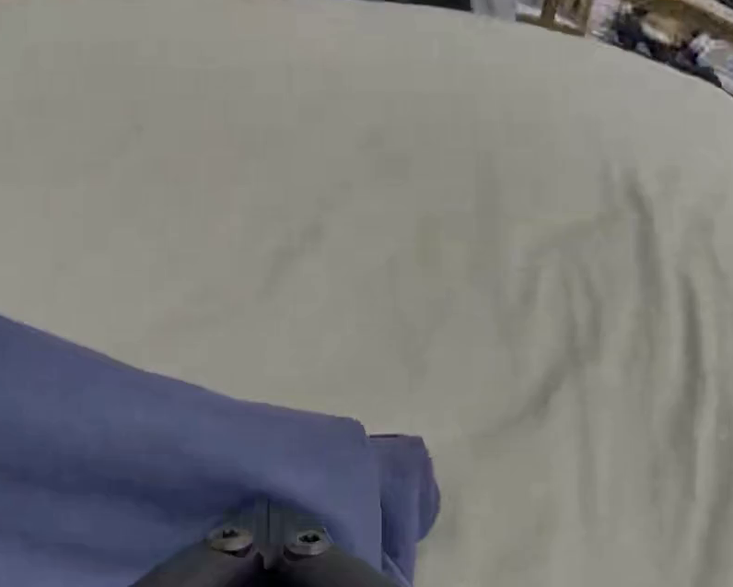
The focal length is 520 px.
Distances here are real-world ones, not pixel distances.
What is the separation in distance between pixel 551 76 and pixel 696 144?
7.63 inches

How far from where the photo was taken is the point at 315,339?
19.1 centimetres

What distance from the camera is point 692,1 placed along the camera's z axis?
4.193 ft

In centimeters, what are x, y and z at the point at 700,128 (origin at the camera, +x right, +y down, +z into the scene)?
(43.8, -20.1, 57.5)

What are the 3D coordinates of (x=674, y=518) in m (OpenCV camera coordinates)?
(0.110, 0.077, 0.155)

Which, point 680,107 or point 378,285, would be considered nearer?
point 378,285

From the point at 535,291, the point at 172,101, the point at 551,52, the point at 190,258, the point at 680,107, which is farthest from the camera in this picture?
the point at 551,52

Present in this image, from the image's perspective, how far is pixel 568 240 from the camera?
27.9 cm

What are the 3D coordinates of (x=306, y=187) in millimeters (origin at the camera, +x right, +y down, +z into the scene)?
(-31, -56, 272)

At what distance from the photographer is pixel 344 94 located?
1.296ft

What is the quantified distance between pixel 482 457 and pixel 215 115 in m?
0.277

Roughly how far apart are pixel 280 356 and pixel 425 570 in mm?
88

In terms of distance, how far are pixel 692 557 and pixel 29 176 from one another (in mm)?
347

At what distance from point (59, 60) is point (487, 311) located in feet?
1.418

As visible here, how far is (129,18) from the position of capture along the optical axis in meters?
0.545

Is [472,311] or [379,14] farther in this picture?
[379,14]

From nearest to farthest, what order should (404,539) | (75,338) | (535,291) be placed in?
(404,539)
(75,338)
(535,291)

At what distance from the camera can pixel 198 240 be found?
22.3 cm

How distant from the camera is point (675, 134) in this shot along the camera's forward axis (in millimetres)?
511

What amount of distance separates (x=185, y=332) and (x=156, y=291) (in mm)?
26

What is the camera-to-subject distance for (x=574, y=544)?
0.472ft

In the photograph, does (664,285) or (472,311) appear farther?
(664,285)

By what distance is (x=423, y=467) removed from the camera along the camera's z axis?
148 mm
